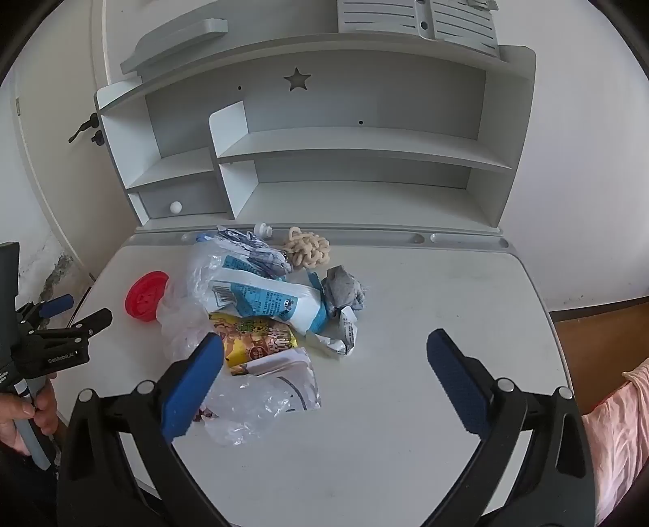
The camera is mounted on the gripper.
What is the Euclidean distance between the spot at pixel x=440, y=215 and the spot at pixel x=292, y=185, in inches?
12.0 in

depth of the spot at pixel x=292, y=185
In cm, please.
50.7 cm

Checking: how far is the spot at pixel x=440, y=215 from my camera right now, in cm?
41.0 cm

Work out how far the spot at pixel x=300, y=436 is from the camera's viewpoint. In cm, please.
18.6 cm

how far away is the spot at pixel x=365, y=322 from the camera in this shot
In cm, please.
27.0 cm

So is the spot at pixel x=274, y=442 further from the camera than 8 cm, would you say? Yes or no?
yes

